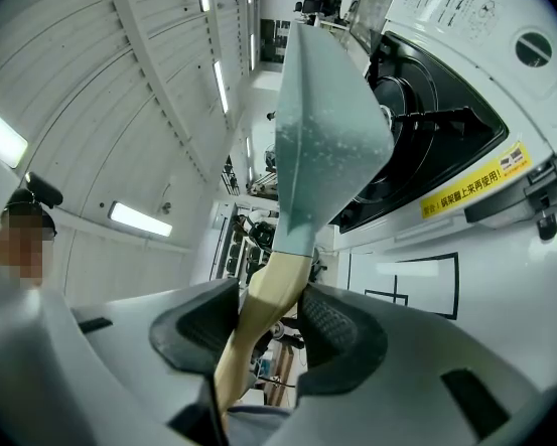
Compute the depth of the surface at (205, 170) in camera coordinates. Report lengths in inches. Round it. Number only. 134
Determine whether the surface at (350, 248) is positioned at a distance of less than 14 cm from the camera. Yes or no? no
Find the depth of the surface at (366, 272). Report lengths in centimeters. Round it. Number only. 27
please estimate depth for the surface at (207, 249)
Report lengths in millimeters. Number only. 4423
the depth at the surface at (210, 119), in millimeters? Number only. 3089
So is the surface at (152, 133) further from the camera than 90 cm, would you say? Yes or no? yes
